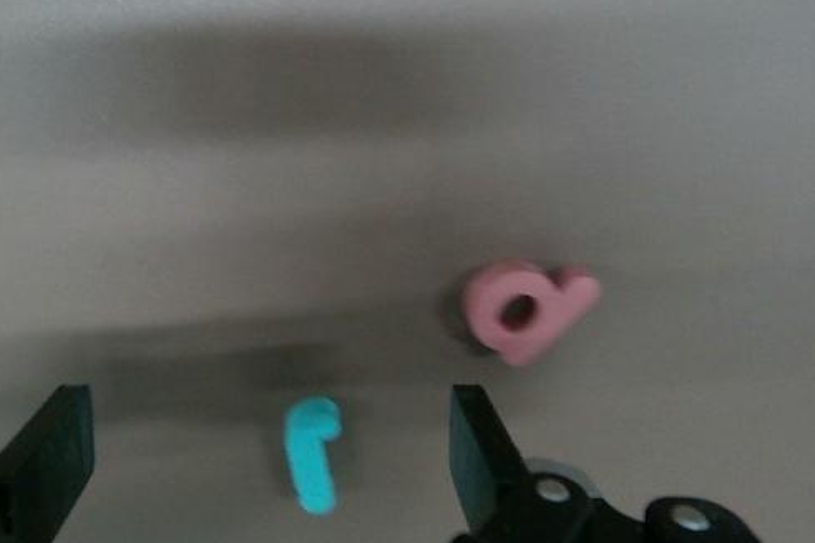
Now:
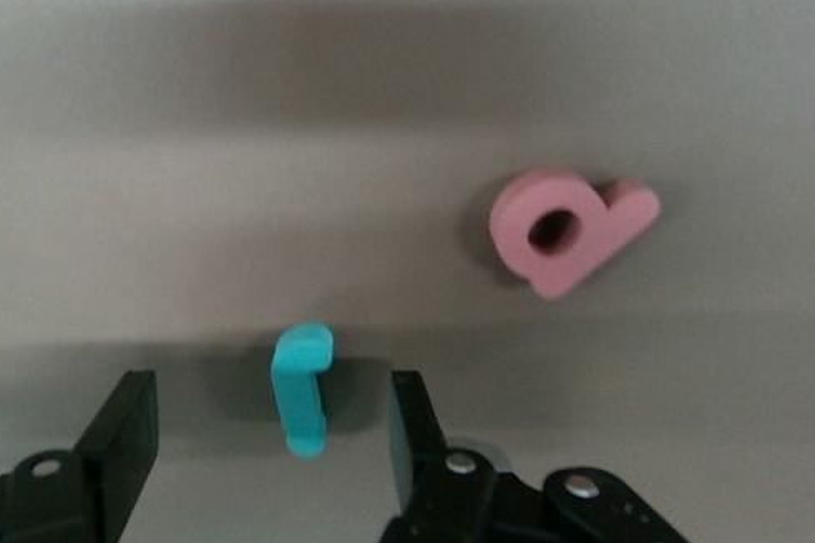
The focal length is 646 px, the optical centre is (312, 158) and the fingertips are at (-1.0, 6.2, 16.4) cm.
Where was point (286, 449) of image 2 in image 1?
[299, 505]
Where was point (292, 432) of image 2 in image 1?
[305, 491]
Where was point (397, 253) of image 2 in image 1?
[389, 332]
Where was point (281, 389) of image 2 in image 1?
[293, 450]
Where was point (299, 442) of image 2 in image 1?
[312, 500]
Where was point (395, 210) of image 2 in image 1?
[387, 297]
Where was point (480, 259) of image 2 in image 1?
[457, 334]
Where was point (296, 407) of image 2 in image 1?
[307, 469]
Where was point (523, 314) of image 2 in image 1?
[496, 379]
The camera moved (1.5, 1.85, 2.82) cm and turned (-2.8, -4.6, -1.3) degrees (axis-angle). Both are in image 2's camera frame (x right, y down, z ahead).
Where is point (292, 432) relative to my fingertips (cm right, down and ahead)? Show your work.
Same point in image 1: (305, 491)
Lens distortion: small
Corrected for the turn = (305, 491) rotated by (2.8, 4.6, 1.3) degrees = (349, 453)
Disparity in x = 349 − 292 = 57 px
Pixels from centre = 349 − 312 = 37 px
Depth = (focal length × move right − pixels from centre × move ahead) / disparity = (646 × 1.5 − 37 × 2.82) / 57 = (969 − 104.34) / 57 = 864.66 / 57 = 15.2 cm
Right of the camera = (x − centre x) × depth / focal length = (292 − 312) × 15.2 / 646 = -0.5 cm
Down from the camera = (y − centre y) × depth / focal length = (432 − 158) × 15.2 / 646 = 6.4 cm
From the fingertips = (right, down, depth) − fingertips = (-0.5, 6.4, 15.2) − (-1.0, 6.2, 16.4) = (0.5, 0.2, -1.2) cm
Is that point where the fingertips would close? yes
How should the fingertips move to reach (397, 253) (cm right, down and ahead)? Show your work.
Same point in image 1: (389, 332)
Lens distortion: small
Corrected for the turn = (389, 332) rotated by (2.8, 4.6, 1.3) degrees = (437, 303)
Disparity in y = 303 − 253 = 50 px
Pixels from centre = 303 − 158 = 145 px
Depth = (focal length × move down − pixels from centre × move ahead) / disparity = (646 × 1.85 − 145 × 2.82) / 50 = (1195.1 − 408.9) / 50 = 786.2 / 50 = 15.7 cm
Right of the camera = (x − centre x) × depth / focal length = (397 − 312) × 15.7 / 646 = 2.1 cm
Down from the camera = (y − centre y) × depth / focal length = (253 − 158) × 15.7 / 646 = 2.3 cm
From the fingertips = (right, down, depth) − fingertips = (2.1, 2.3, 15.7) − (-1.0, 6.2, 16.4) = (3.1, -3.9, -0.7) cm
Is that point where the fingertips would close? no
